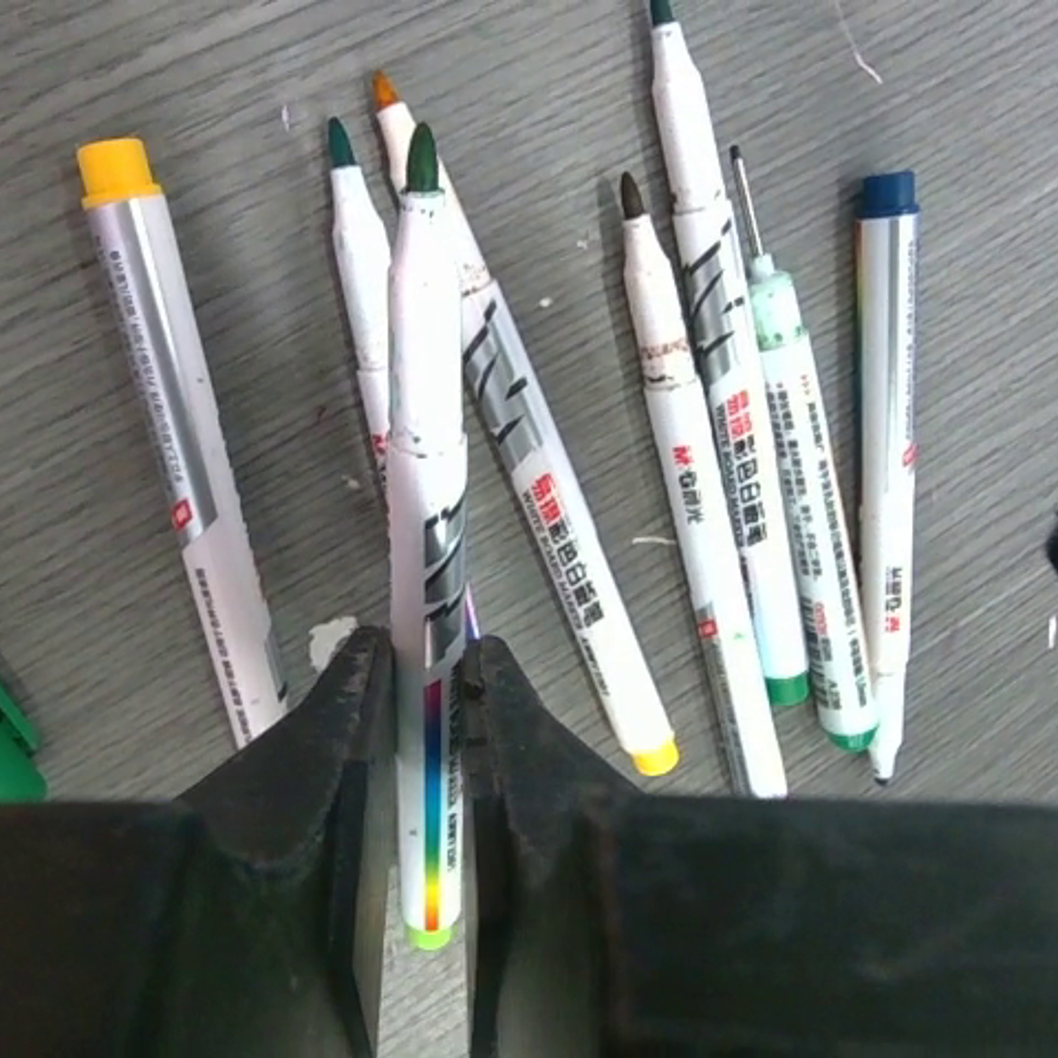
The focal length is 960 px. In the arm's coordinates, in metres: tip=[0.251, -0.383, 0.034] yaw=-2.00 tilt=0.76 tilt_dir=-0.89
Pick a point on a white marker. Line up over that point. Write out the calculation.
White marker: at (128, 210)
Where the gripper would land: (384, 621)
Gap right in the image ≈ -0.039 m
Gap up in the image ≈ 0.064 m
Image right, in the arm's axes = (cos(yaw), sin(yaw)) = (cos(-2.00), sin(-2.00)) = (-0.416, -0.909)
Image up, in the arm's axes = (-sin(yaw), cos(yaw)) = (0.909, -0.416)
Move = gap right × image right + gap up × image up = -0.039 × (-0.416, -0.909) + 0.064 × (0.909, -0.416) = (0.074, 0.009) m
New position = tip + move = (0.251, -0.383) + (0.074, 0.009) = (0.325, -0.374) m
Distance to move = √(0.074² + 0.009²) = 0.075 m
Already lined up (within 0.02 m)? 0.075 ≥ 0.02, so no
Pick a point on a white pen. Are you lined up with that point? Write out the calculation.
White pen: at (887, 203)
Where the gripper would land: (384, 621)
Gap right in the image ≈ 0.094 m
Gap up in the image ≈ 0.071 m
Image right, in the arm's axes = (cos(yaw), sin(yaw)) = (cos(-2.00), sin(-2.00)) = (-0.416, -0.909)
Image up, in the arm's axes = (-sin(yaw), cos(yaw)) = (0.909, -0.416)
Move = gap right × image right + gap up × image up = 0.094 × (-0.416, -0.909) + 0.071 × (0.909, -0.416) = (0.025, -0.115) m
New position = tip + move = (0.251, -0.383) + (0.025, -0.115) = (0.276, -0.498) m
Distance to move = √(0.025² + (-0.115)²) = 0.118 m
Lined up (within 0.02 m)? 0.118 ≥ 0.02, so no
